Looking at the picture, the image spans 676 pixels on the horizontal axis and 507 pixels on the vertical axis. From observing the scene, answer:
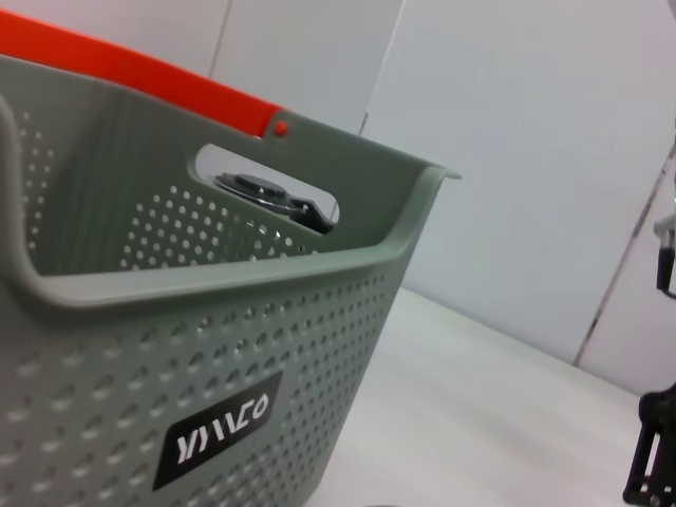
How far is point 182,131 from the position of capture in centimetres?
41.6

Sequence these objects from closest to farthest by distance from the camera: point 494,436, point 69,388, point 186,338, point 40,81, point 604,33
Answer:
point 69,388, point 186,338, point 40,81, point 494,436, point 604,33

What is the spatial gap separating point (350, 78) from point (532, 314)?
0.382 m

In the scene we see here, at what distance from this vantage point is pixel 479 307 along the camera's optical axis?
85.4cm

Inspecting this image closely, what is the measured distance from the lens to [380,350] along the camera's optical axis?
2.004ft

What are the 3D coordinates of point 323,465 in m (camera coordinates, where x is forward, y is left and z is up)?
(0.334, 0.004, -0.107)

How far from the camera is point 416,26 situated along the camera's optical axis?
0.871m

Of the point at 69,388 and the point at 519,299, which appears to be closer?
the point at 69,388

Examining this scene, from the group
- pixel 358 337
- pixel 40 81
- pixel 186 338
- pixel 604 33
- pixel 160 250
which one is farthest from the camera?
pixel 604 33

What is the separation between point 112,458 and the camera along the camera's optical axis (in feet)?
0.514

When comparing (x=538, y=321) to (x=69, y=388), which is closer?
(x=69, y=388)

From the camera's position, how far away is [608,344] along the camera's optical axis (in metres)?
0.788

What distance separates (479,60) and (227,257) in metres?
0.559

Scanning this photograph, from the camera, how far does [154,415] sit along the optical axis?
164 millimetres

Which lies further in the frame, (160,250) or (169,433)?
(160,250)

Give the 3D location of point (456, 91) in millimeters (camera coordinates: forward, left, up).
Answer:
(852, -165, 220)

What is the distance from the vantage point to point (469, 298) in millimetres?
859

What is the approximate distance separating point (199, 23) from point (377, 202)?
288 mm

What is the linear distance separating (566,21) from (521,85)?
3.44 inches

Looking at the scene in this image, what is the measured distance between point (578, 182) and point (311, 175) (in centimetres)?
51.7

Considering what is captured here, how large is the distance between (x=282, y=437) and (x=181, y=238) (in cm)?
20.7

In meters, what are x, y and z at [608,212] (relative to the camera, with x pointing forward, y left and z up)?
(0.777, -0.332, 0.054)

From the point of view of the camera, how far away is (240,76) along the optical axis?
0.623 m
